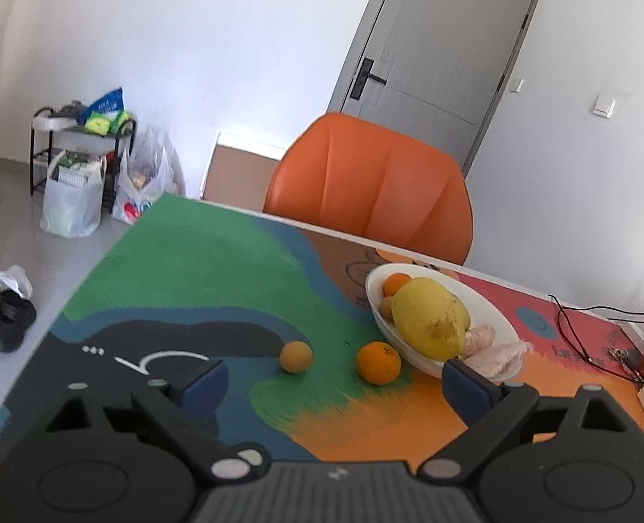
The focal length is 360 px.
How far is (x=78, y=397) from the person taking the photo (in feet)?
0.246

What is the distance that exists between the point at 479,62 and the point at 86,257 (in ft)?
7.305

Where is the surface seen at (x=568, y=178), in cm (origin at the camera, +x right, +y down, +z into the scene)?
(96.4, -33.8, 115.0)

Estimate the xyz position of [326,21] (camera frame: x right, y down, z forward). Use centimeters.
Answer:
(1.1, -121.2, 152.5)

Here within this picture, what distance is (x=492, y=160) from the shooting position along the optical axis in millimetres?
1722

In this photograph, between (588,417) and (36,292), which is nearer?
(588,417)

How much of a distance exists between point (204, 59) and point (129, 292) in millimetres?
1718

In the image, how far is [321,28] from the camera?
1546 mm

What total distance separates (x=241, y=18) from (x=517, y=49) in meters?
1.519

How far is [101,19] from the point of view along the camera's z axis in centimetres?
136.3

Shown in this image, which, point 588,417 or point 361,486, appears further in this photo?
point 588,417

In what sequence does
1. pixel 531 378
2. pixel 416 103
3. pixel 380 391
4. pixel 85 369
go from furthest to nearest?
pixel 416 103 → pixel 531 378 → pixel 380 391 → pixel 85 369

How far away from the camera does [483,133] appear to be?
1.849 meters

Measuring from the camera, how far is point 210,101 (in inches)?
66.84

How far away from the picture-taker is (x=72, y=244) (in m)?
1.418

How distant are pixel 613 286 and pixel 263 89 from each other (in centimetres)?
176.2

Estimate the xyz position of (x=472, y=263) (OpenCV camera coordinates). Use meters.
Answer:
(0.756, 0.005, 1.710)

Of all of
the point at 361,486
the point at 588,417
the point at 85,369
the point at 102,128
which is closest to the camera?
the point at 361,486

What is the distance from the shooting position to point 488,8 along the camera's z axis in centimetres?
147.2

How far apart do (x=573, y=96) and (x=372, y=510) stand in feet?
5.622

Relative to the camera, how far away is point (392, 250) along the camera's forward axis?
591 mm

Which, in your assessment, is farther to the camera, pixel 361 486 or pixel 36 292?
pixel 36 292

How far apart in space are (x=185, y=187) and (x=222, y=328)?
1.815m
